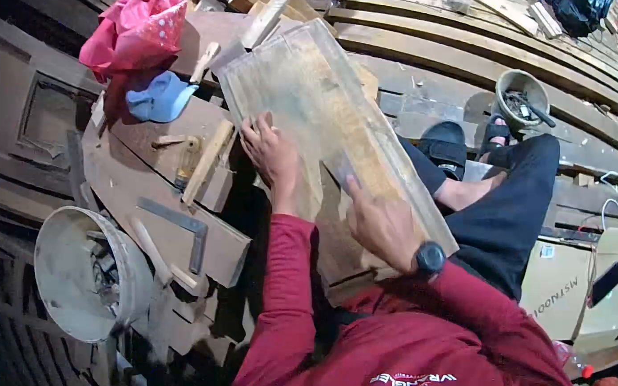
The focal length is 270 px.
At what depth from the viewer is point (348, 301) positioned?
49.5 centimetres

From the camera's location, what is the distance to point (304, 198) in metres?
0.516

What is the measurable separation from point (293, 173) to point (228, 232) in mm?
198

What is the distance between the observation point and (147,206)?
602mm

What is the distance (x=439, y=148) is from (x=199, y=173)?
552mm

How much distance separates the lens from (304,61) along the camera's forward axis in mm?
528

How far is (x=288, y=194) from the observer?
478 mm

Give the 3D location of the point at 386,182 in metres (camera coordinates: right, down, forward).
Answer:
(0.143, -0.018, 0.492)

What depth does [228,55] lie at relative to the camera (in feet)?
1.922

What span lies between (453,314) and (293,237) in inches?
11.65

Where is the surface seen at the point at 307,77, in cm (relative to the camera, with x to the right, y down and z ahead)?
(-0.8, -23.7, 52.4)

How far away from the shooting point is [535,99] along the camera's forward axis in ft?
2.953

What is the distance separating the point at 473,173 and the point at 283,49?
60.1 centimetres

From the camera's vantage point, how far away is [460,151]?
0.571 m

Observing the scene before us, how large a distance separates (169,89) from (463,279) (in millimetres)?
804

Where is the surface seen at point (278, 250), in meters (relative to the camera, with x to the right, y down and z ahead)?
(-0.053, 0.098, 0.456)

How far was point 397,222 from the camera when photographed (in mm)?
383
